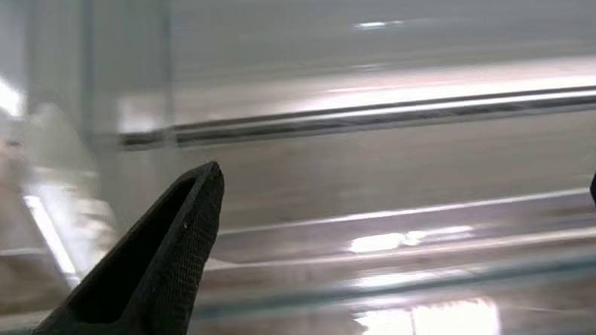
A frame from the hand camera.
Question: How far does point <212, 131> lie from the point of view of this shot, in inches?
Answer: Approximately 13.0 inches

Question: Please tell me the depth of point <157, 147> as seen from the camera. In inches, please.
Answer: Approximately 13.1 inches

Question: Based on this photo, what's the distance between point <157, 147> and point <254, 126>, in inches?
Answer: Approximately 2.5 inches

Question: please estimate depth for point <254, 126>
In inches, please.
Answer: Approximately 12.9 inches

